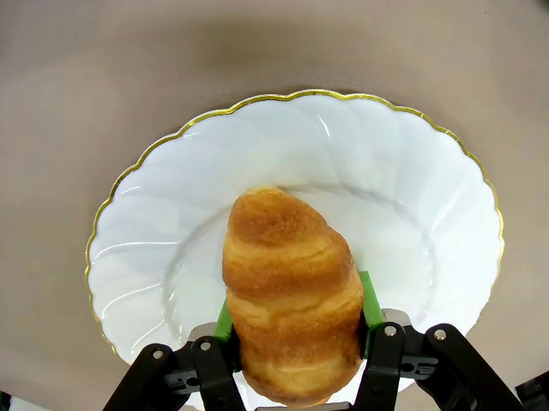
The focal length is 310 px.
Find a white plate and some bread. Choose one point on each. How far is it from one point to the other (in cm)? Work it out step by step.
White plate: at (388, 175), depth ≈ 11.6 cm
Bread: at (292, 280), depth ≈ 10.0 cm
Gap across the image ≈ 5.3 cm
Depth gap = 11.6 − 10.0 = 1.6 cm
Total distance = √(gap across the image² + depth gap²) = √(5.3² + 1.6²) = 5.5 cm
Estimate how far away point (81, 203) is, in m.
0.126
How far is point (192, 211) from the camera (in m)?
0.118
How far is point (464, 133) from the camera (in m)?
0.123
